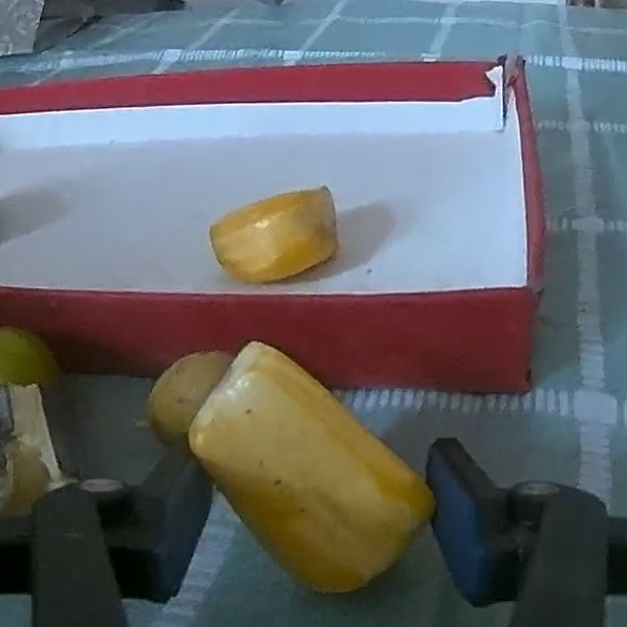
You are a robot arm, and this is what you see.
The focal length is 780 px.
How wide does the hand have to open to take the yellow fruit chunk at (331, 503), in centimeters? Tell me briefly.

About 2.6 cm.

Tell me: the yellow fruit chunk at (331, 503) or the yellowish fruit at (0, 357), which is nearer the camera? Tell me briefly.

Going with the yellow fruit chunk.

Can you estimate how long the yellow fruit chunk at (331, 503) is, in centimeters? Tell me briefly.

Best guess, 4.3 cm.

